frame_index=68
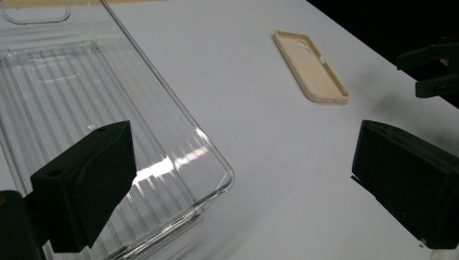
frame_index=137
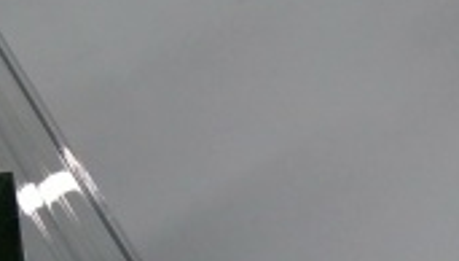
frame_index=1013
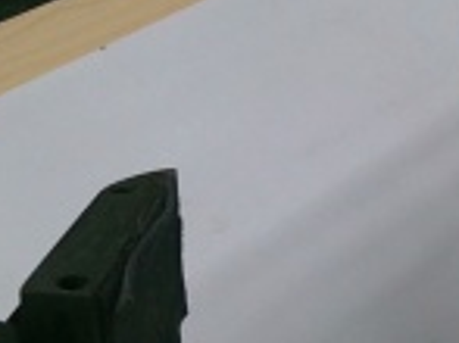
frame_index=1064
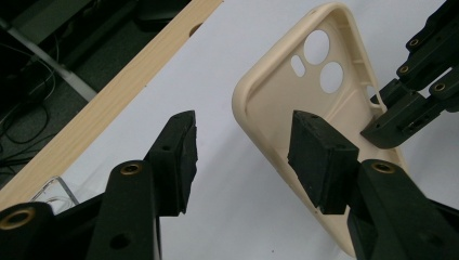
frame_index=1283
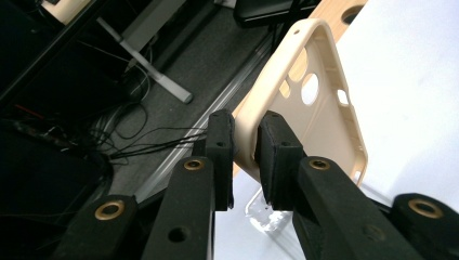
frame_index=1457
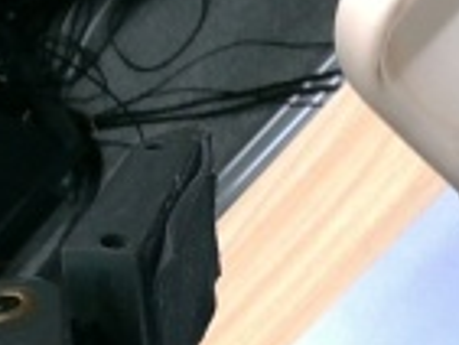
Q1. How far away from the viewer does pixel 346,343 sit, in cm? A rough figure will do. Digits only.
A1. 27

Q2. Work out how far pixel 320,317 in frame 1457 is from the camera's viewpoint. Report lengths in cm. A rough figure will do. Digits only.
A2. 28

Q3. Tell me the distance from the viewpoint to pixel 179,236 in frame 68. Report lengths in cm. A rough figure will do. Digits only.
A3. 18

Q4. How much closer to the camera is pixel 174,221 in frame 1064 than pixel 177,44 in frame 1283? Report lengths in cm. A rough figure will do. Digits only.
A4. 149

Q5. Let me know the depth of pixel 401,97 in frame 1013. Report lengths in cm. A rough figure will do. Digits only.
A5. 32

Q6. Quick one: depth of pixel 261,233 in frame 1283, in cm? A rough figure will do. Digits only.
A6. 31

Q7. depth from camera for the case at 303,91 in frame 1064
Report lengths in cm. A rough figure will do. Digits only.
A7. 14

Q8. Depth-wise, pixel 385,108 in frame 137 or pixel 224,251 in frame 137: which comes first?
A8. pixel 224,251 in frame 137

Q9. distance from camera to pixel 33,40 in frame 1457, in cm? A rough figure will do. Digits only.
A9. 177

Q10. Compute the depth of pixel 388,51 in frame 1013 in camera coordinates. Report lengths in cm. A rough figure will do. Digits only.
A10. 35

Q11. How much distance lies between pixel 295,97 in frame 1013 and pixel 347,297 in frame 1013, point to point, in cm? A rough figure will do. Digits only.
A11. 12

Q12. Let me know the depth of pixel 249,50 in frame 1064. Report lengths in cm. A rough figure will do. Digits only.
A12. 35

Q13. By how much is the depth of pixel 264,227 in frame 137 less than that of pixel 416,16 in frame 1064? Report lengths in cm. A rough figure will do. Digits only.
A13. 7

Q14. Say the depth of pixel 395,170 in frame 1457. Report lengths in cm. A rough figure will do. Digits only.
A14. 31

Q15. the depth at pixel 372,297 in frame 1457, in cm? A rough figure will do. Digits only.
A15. 27

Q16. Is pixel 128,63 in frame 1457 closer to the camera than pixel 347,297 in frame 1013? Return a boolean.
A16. False

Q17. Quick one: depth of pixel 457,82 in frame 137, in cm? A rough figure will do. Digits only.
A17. 29

